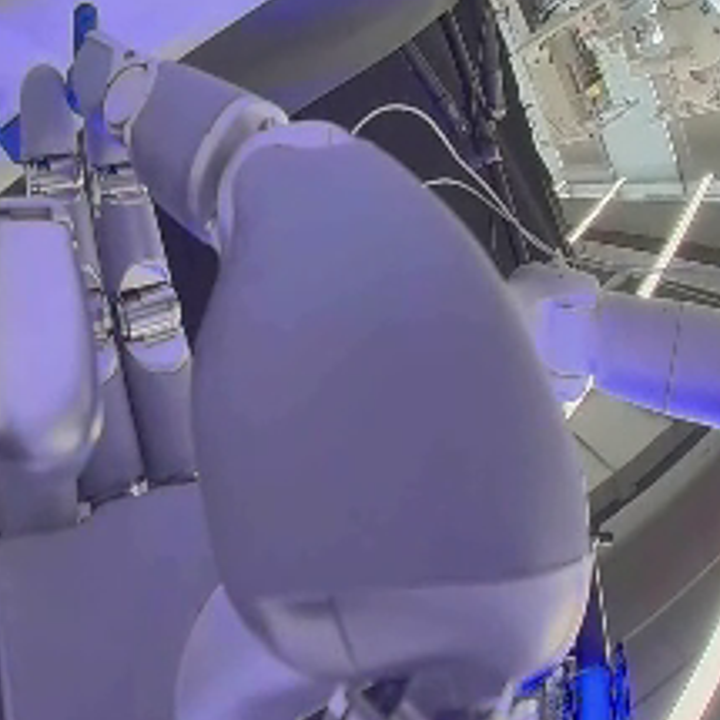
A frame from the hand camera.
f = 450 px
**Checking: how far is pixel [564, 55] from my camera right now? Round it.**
Close to 319 cm.

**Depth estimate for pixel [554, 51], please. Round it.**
Maybe 319 cm.

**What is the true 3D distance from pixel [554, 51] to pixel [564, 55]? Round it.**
Looks like 9 cm.

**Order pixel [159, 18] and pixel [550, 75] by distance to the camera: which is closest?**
Pixel [159, 18], by the look of it.

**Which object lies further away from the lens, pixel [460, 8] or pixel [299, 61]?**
Pixel [460, 8], by depth.

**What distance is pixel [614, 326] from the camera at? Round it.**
Depth: 46 cm.

